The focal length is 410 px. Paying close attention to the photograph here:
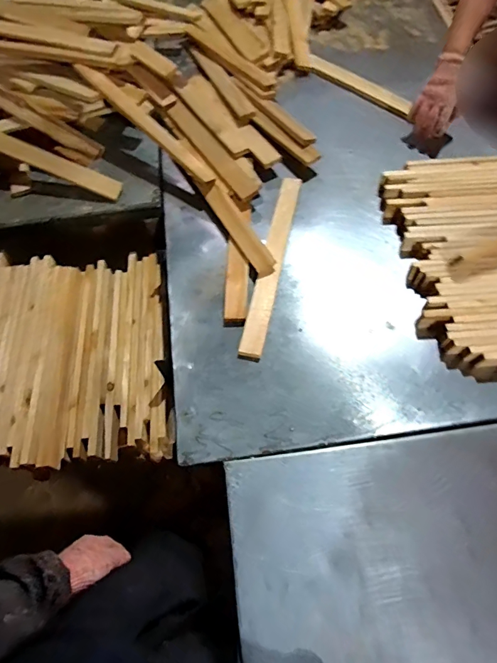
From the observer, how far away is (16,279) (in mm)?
1031

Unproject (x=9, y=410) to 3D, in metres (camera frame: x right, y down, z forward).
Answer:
(-0.505, 0.166, 0.855)

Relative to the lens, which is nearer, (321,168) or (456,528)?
(456,528)

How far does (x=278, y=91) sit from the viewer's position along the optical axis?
1.147m

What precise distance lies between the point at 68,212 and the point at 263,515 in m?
0.861

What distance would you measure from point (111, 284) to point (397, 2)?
140.7 centimetres

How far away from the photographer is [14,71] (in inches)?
43.62

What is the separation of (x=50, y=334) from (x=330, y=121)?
917mm

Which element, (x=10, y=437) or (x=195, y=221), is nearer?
(x=10, y=437)

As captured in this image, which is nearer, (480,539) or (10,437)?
(480,539)

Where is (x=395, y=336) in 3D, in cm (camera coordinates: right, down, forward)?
(30.9, 1.1, 85.1)

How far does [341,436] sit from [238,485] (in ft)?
0.677

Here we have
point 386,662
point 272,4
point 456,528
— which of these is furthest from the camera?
point 272,4

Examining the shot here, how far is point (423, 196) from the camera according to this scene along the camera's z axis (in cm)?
94.1

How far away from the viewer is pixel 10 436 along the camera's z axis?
82.9cm

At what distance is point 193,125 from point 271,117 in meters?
0.219

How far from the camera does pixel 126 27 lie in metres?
1.204

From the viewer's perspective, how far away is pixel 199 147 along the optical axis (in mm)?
1093

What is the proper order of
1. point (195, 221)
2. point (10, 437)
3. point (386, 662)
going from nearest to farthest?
point (386, 662) → point (10, 437) → point (195, 221)

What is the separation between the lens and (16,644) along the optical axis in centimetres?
41.0

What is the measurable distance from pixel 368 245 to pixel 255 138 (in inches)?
16.30

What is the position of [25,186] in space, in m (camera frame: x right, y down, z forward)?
(-0.597, -0.388, 1.084)

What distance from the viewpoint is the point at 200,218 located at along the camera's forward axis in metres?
1.003
